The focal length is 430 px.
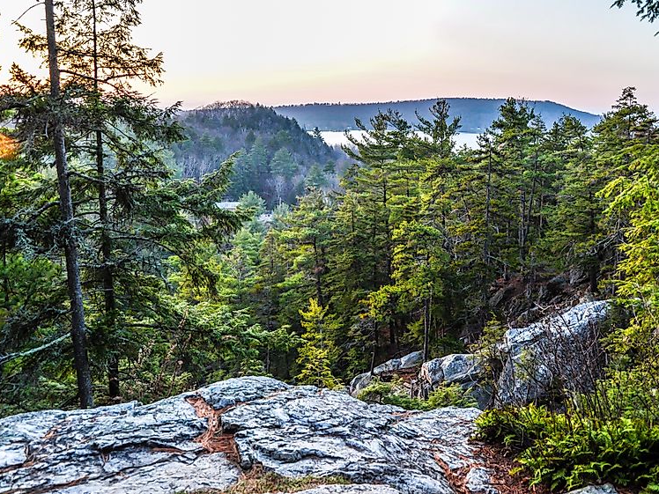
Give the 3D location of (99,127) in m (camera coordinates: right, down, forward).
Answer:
(-3.51, -1.83, 6.63)

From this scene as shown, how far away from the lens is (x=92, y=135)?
735 centimetres

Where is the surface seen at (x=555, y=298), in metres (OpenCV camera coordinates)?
(9.27, 2.09, 17.52)

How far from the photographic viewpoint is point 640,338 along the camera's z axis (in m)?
4.91

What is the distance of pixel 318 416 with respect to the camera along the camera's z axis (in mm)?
4127

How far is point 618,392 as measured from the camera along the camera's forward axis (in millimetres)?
4177

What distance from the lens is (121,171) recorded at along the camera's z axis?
275 inches

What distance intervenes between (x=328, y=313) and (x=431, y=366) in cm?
862

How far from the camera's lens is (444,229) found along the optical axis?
57.5 ft

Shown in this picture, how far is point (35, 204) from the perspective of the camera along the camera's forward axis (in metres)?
6.51

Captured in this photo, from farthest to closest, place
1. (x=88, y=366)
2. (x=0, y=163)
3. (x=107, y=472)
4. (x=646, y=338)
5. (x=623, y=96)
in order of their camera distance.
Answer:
(x=623, y=96), (x=0, y=163), (x=88, y=366), (x=646, y=338), (x=107, y=472)

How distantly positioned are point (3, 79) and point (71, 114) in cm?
94

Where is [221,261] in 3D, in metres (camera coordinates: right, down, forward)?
(-5.89, 0.82, 23.61)

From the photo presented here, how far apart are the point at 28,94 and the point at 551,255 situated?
17.7 metres

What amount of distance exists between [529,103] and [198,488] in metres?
26.8

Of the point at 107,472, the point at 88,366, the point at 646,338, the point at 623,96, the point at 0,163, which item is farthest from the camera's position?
the point at 623,96

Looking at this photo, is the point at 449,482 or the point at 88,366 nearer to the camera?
the point at 449,482

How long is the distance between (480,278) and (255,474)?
15835 millimetres

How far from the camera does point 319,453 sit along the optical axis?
3367 mm

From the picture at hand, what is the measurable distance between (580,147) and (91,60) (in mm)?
19161

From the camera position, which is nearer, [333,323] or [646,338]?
[646,338]

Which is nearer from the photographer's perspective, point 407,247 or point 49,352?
point 49,352

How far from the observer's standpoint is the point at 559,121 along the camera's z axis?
27.2 m
